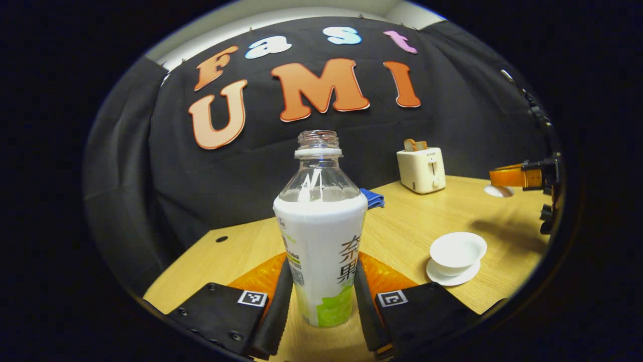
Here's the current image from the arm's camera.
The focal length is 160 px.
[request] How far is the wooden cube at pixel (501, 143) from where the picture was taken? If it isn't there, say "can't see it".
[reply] can't see it
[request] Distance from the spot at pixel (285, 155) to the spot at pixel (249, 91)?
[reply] approx 14.3 inches
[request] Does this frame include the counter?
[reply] Yes.
